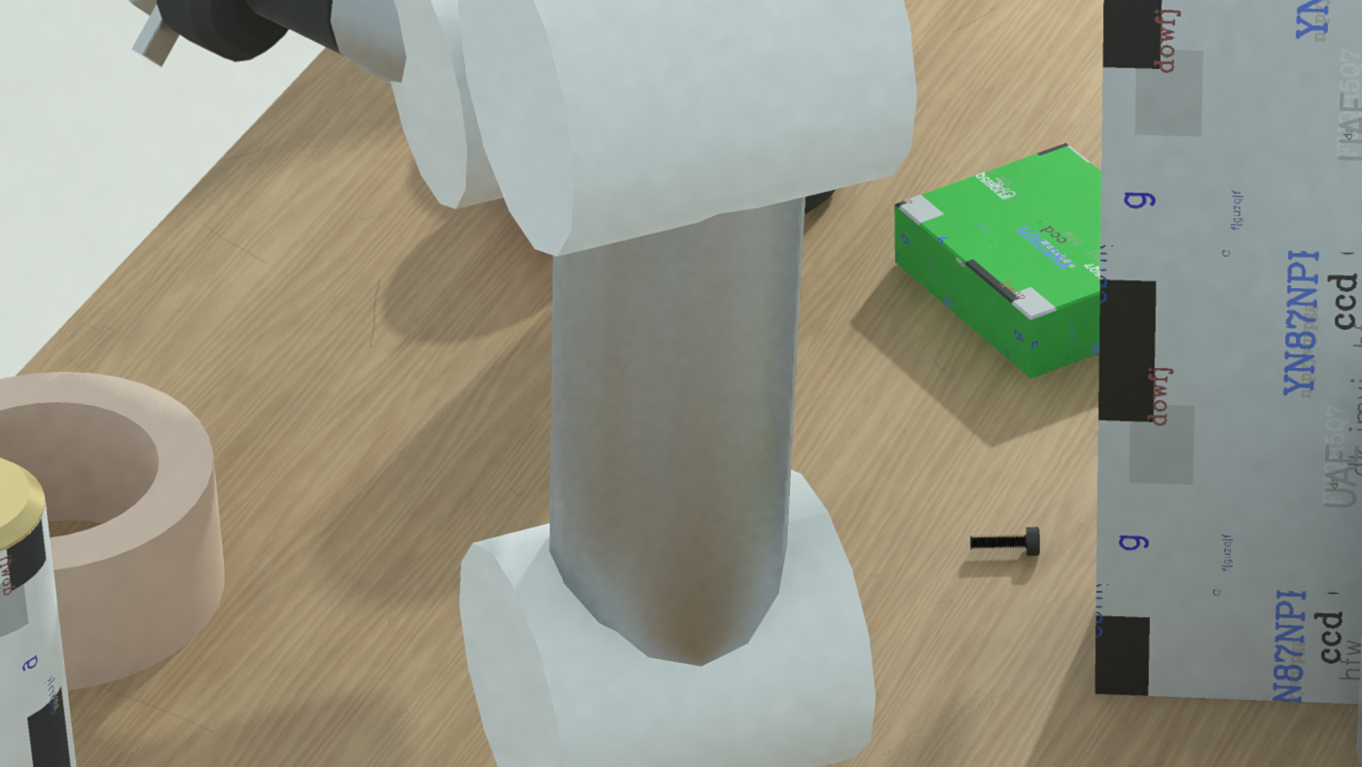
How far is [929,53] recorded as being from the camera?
212.7cm

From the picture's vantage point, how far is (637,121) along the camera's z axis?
4.509 ft

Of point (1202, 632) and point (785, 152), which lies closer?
point (785, 152)

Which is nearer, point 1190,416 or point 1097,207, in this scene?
point 1190,416

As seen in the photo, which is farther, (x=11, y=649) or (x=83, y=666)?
(x=83, y=666)

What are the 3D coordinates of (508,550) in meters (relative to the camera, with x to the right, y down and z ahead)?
(-0.046, 0.045, 1.534)

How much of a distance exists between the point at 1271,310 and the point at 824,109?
0.356 m

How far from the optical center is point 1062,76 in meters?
2.110

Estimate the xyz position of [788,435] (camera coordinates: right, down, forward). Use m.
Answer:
(0.028, 0.014, 1.496)

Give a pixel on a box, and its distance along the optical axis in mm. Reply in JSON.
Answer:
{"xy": [1014, 255], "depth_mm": 1966}

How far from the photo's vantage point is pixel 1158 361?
172.9 centimetres

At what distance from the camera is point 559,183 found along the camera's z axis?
138.7 cm

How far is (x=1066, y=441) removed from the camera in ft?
6.295

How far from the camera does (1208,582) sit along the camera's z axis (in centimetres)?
177.4

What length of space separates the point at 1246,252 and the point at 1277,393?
0.171ft

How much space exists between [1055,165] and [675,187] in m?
0.637

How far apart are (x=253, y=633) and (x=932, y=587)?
221mm

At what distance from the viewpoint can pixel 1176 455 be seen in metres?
1.748
